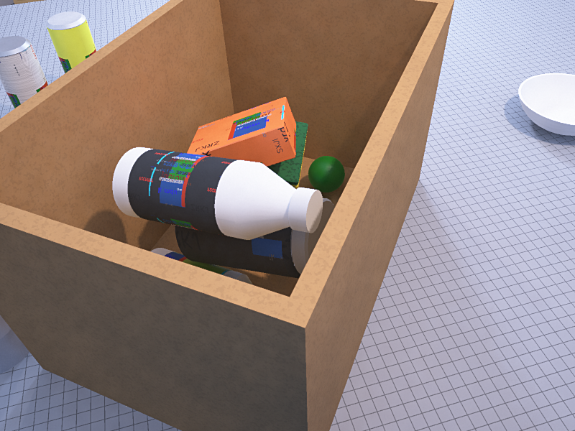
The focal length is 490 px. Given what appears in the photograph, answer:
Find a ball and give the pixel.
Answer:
[326, 174]

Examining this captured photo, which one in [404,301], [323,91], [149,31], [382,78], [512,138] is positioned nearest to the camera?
[149,31]

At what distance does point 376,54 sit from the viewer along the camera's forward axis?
513 millimetres

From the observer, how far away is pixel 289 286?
19.69 inches

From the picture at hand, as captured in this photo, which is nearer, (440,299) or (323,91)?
(440,299)

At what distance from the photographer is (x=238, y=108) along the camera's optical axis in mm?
638

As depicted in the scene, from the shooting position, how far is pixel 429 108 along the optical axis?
50.2cm

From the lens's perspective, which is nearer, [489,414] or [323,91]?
[489,414]

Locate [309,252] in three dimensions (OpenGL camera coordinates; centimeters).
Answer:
(1.6, -2.8, -37.0)

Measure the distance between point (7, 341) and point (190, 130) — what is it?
0.911ft

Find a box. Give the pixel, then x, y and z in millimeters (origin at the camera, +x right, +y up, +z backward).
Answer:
(250, 135), at (-31, 67, -414)

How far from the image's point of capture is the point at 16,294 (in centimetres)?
33.9

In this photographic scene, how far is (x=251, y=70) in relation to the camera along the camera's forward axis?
0.59m

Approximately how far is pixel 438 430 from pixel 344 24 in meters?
0.39

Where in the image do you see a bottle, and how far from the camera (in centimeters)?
(212, 194), 33.9 centimeters

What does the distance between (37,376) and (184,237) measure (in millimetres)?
189

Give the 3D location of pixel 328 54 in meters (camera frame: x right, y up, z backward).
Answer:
(0.045, 0.175, -0.535)

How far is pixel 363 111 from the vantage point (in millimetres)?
566

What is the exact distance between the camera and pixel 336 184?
1.889ft

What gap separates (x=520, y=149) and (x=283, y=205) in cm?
45.0
